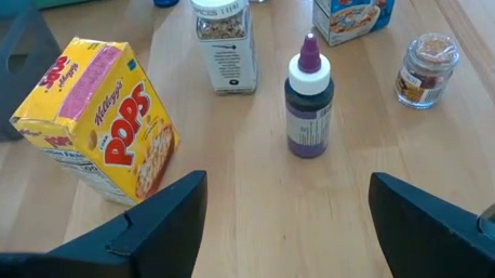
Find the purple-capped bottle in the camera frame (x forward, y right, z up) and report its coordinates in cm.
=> [22.9, 3.5, 2.8]
